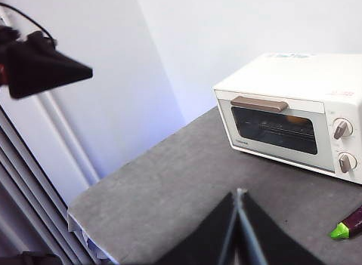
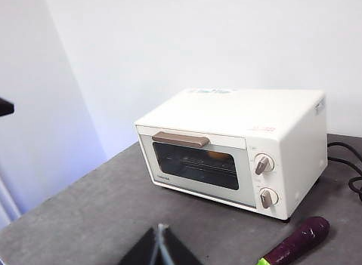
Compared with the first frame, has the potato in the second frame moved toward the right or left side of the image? left
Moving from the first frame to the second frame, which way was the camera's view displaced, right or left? right
